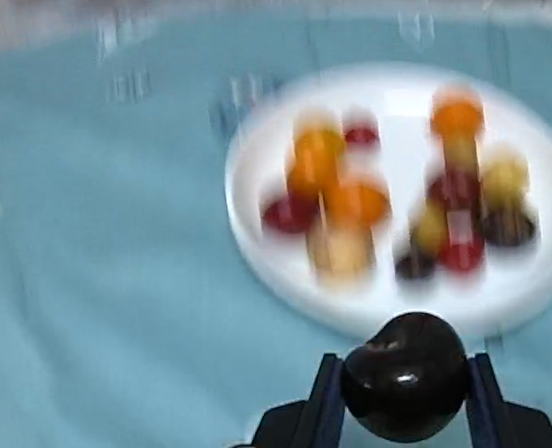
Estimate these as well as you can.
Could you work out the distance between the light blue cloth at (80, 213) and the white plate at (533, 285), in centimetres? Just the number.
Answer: 33.8
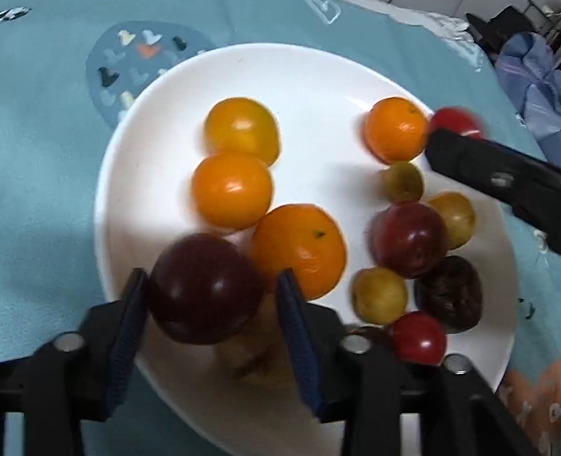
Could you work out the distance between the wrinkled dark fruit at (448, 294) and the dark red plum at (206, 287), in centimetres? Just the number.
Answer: 13.9
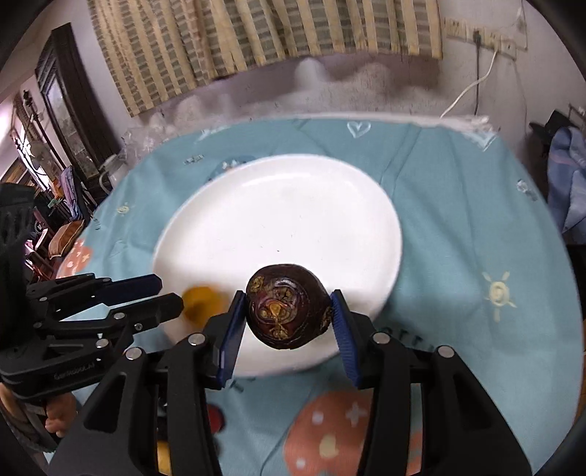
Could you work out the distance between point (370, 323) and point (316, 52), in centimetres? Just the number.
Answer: 79.9
